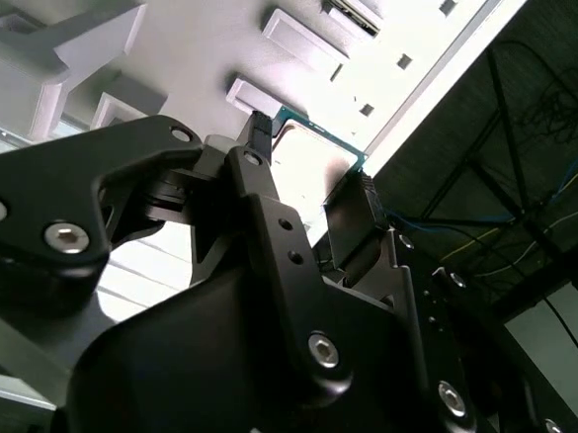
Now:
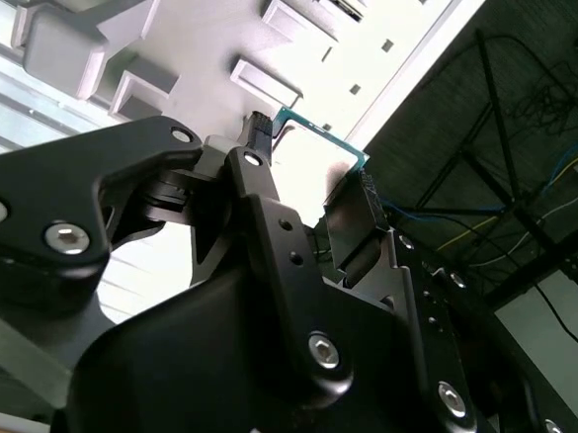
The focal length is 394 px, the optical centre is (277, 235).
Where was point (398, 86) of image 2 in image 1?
[416, 107]
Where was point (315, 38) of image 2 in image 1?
[323, 53]
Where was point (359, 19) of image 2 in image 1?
[374, 33]
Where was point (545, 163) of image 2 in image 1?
[554, 172]
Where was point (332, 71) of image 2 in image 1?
[341, 91]
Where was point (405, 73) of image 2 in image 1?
[424, 92]
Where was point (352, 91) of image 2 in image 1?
[363, 112]
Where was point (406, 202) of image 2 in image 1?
[410, 211]
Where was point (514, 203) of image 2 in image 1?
[524, 215]
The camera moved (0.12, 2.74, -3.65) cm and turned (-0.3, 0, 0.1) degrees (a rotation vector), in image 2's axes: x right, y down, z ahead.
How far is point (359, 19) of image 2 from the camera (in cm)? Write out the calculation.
Match in image 1: (374, 33)
Lens distortion: small
Corrected for the turn = (374, 33) rotated by (0.3, 0, -0.1) degrees = (374, 30)
Shift in x = 374 − 359 = 15 px
Pixels from centre = 374 − 277 = 97 px
Depth = (focal length × move right − pixels from centre × move ahead) / shift = (394 × 0.12 − 97 × (-3.65)) / 15 = (47.28 − (-354.05)) / 15 = 401.33 / 15 = 26.8 cm
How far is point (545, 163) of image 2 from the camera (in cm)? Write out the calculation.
Match in image 1: (554, 172)
Lens distortion: small
Corrected for the turn = (554, 172) rotated by (0.3, 0, -0.1) degrees = (554, 169)
Shift in x = 554 − 545 = 9 px, too small to triangulate
Depth by eye ≈ 131.5 cm
